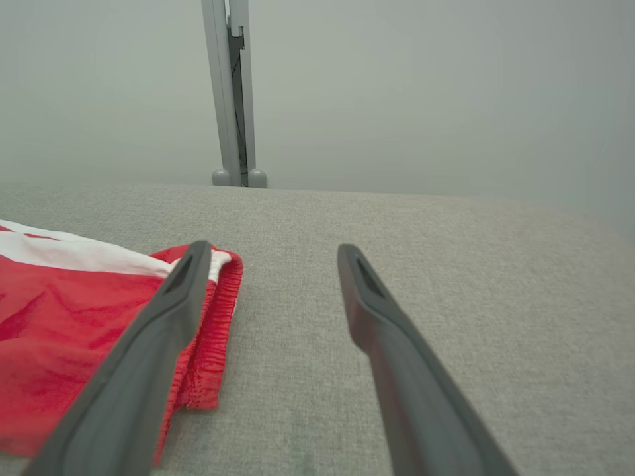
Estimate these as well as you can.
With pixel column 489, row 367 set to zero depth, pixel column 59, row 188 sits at one hundred fifty-five millimetres.
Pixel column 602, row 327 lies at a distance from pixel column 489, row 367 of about one hundred one millimetres.
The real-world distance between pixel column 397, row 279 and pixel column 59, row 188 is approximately four hundred seven millimetres.
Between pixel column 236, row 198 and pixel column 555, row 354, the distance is three hundred six millimetres.
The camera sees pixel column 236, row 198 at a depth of three hundred sixty millimetres.
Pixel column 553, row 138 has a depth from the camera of six hundred thirty-five millimetres.
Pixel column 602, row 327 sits two hundred forty millimetres from the camera.
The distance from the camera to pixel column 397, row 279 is two hundred fifty-nine millimetres.
